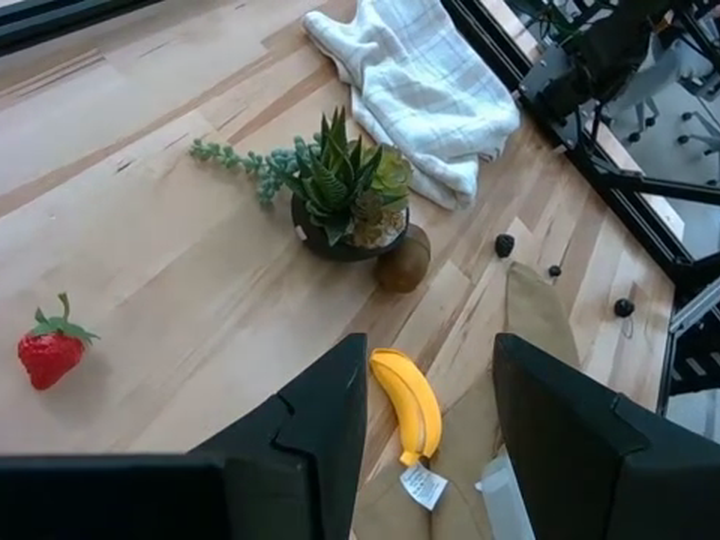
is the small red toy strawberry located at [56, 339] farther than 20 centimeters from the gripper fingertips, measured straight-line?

Yep

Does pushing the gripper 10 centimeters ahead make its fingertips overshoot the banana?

Nope

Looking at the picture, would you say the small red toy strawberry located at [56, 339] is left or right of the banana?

left

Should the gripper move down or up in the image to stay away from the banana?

up

